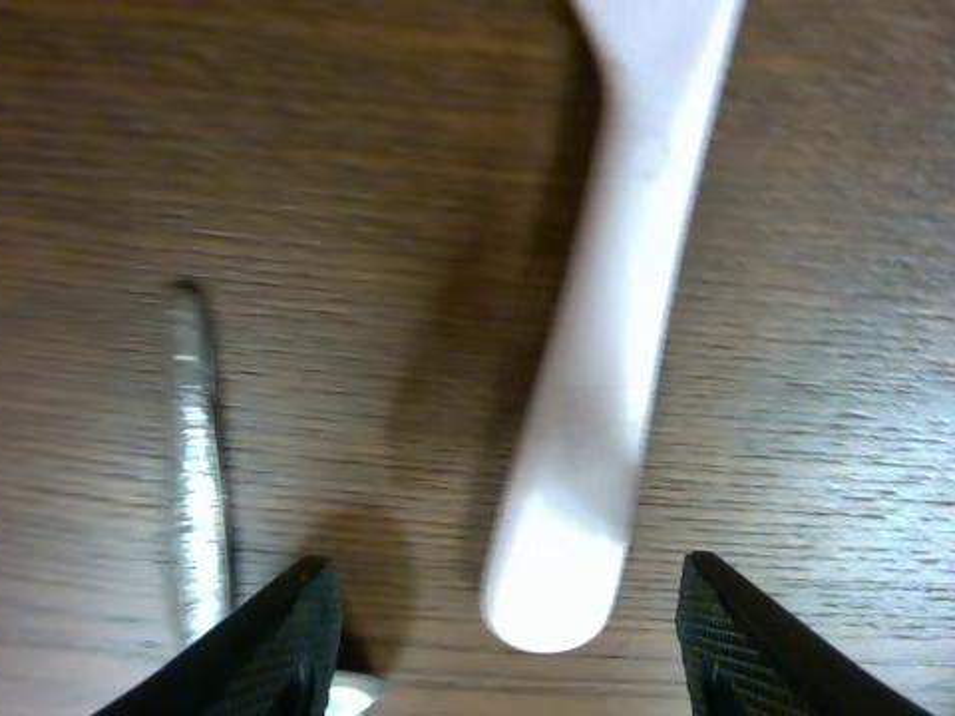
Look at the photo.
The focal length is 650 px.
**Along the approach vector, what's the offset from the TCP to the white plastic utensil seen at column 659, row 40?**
1.6 cm

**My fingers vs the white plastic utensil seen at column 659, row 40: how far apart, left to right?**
1.8 cm right

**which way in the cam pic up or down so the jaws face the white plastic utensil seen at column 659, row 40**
up

